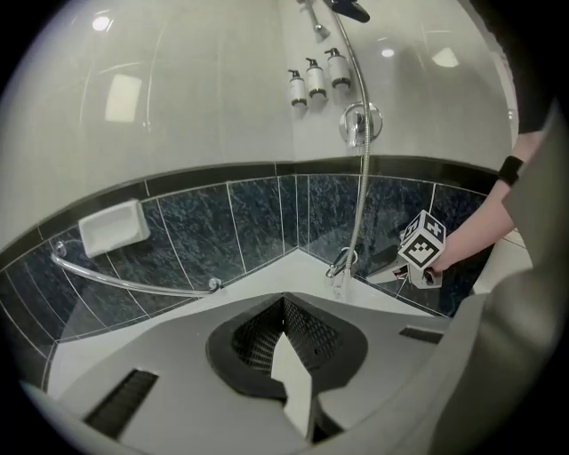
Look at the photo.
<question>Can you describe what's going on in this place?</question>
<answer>This is a tiled bathing corner with pale walls above dark blue marbled tiles, fitted with a grab bar, a soap dish and a shower hose. A person's arm reaches in from the right, next to a cube covered in black-and-white marker patterns. Part of a grey device with a black, mesh-like cup fills the foreground.</answer>
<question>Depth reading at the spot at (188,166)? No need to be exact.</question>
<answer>35 centimetres</answer>
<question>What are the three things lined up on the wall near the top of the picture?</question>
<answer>They are white pump bottles with black tops, like soap or shampoo dispensers.</answer>
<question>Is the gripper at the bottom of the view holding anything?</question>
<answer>I can't make out any object clearly held in it; there is just a pale, flat strip showing in the opening of its black, cup-shaped part.</answer>
